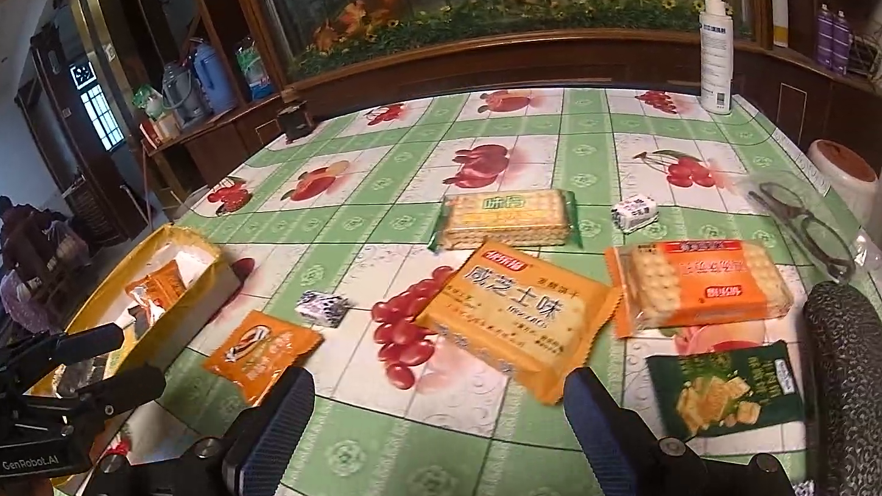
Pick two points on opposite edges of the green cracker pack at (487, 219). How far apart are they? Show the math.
Actual span ≈ 10.0 cm
Endpoints: (435, 221), (575, 218)
Span in pixels = √((575 - 435)² + (221 - 218)²) = 140 px
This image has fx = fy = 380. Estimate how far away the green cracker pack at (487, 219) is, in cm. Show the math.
Distance = focal length · actual span / span in pixels = 380 · 10.0 / 140 = 27.1 cm
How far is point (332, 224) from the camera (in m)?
0.346
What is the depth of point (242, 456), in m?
0.068
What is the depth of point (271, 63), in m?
1.246
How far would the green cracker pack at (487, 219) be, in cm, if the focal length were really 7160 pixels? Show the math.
Distance = focal length · actual span / span in pixels = 7160 · 10.0 / 140 = 511.4 cm
